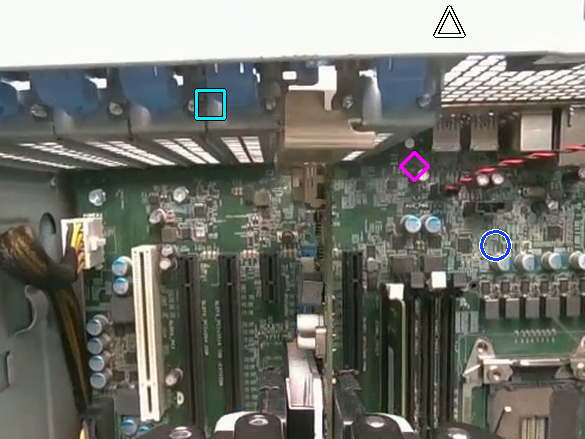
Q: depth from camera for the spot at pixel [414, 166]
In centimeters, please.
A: 23.6 cm
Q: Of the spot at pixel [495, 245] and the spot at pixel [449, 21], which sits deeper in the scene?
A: The spot at pixel [495, 245]
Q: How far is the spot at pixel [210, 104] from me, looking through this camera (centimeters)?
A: 12.3 cm
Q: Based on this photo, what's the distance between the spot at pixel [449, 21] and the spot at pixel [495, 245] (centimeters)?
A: 17.8 cm
